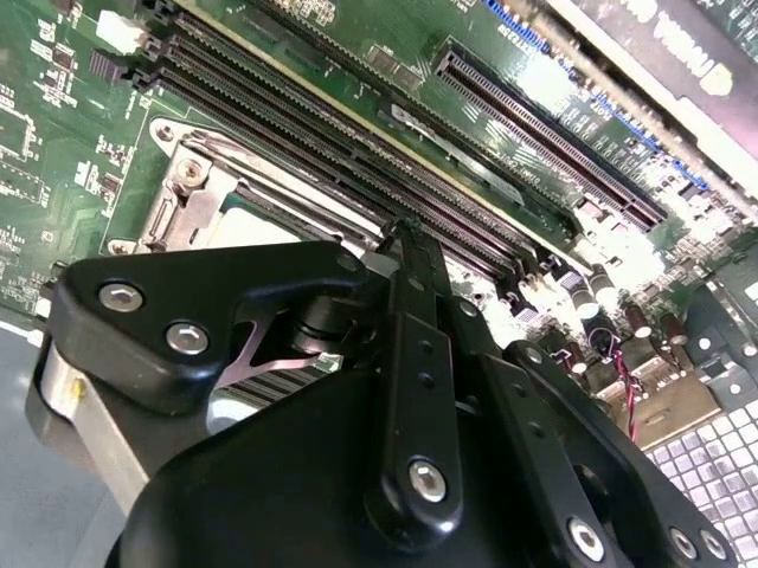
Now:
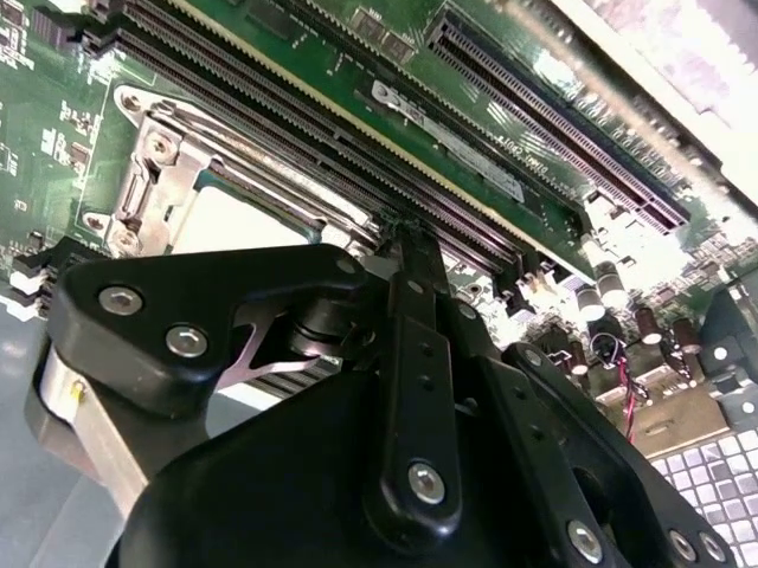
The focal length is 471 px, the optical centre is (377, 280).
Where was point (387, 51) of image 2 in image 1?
[399, 81]
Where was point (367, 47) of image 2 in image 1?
[381, 78]
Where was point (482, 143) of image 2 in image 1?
[483, 158]
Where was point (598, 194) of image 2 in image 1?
[585, 200]
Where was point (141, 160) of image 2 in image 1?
[171, 186]
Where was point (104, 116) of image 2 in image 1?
[138, 147]
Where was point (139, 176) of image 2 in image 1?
[168, 201]
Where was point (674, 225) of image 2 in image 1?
[654, 223]
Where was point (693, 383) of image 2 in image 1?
[683, 373]
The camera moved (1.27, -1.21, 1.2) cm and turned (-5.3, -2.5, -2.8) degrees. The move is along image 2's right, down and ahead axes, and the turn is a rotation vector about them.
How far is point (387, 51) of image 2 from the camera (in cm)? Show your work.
In image 1: (399, 81)
Lens distortion: small
Without the rotation = (399, 81) rotated by (5.3, 2.5, 2.8) degrees = (432, 29)
Shift in x = 432 - 387 = 45 px
Pixels from centre = 432 - 377 = 55 px
Depth = (focal length * move right - pixels from centre * move ahead) / shift = (471 * 1.27 - 55 * 1.2) / 45 = (598.17 - 66) / 45 = 532.17 / 45 = 11.8 cm
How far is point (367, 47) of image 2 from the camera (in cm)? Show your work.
In image 1: (381, 78)
Lens distortion: small
Without the rotation = (381, 78) rotated by (5.3, 2.5, 2.8) degrees = (414, 25)
Shift in x = 414 - 367 = 47 px
Pixels from centre = 414 - 377 = 37 px
Depth = (focal length * move right - pixels from centre * move ahead) / shift = (471 * 1.27 - 37 * 1.2) / 47 = (598.17 - 44.4) / 47 = 553.77 / 47 = 11.8 cm
